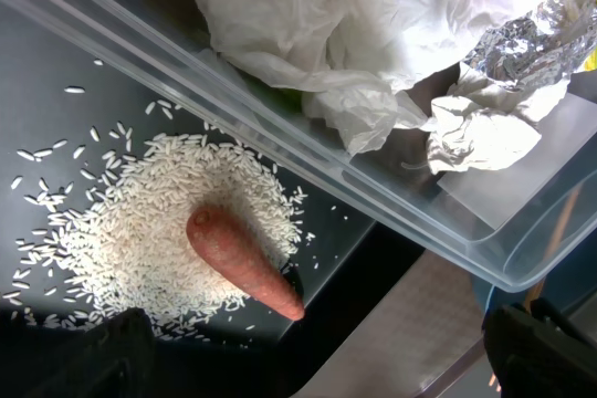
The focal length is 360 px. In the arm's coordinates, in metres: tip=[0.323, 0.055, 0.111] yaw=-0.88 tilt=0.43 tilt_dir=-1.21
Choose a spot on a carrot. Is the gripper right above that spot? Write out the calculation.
Carrot: at (222, 242)
Spot straight below the gripper: (223, 146)
Error right in the picture ≈ -0.011 m
Error up in the picture ≈ -0.038 m
Picture right, in the arm's axes = (cos(yaw), sin(yaw)) = (cos(-0.88), sin(-0.88)) = (0.637, -0.771)
Picture up, in the arm's axes = (-sin(yaw), cos(yaw)) = (0.771, 0.637)
Move = error right × picture right + error up × picture up = -0.011 × (0.637, -0.771) + (-0.038) × (0.771, 0.637) = (-0.036, -0.016) m
Target = tip + move = (0.323, 0.055) + (-0.036, -0.016) = (0.287, 0.039) m
Distance to move = √((-0.036)² + (-0.016)²) = 0.039 m
Lined up (within 0.02 m)? 0.039 ≥ 0.02, so no
